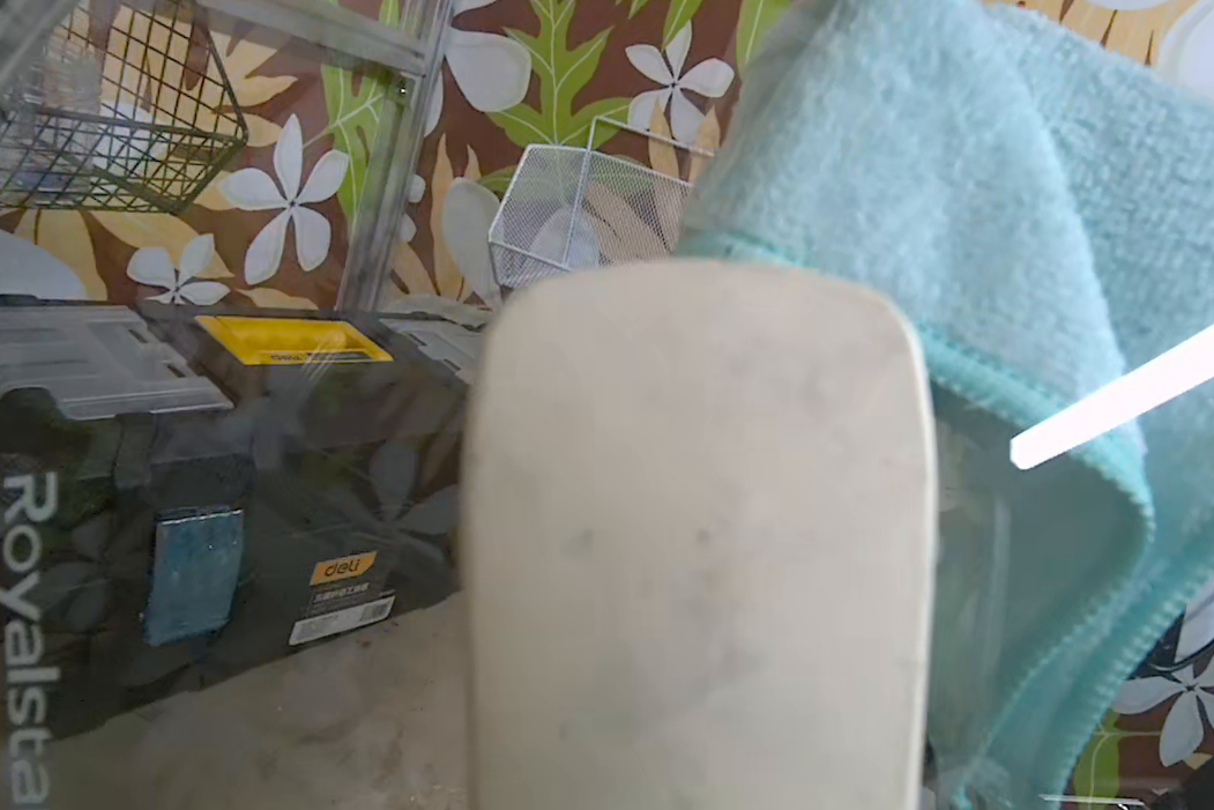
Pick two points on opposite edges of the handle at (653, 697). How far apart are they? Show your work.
Physical size: about 3.8 cm
Edge pixels: (470, 697), (924, 697)
Size in the image = 924 - 470 = 454 px
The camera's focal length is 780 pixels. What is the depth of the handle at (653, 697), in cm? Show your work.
Distance from the camera = focal length * physical size / size in the image = 780 * 3.8 / 454 = 6.5 cm
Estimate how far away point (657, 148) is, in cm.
73.3
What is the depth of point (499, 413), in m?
0.062
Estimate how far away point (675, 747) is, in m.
0.063
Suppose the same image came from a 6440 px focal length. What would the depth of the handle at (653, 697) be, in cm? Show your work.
Distance from the camera = focal length * physical size / size in the image = 6440 * 3.8 / 454 = 53.9 cm
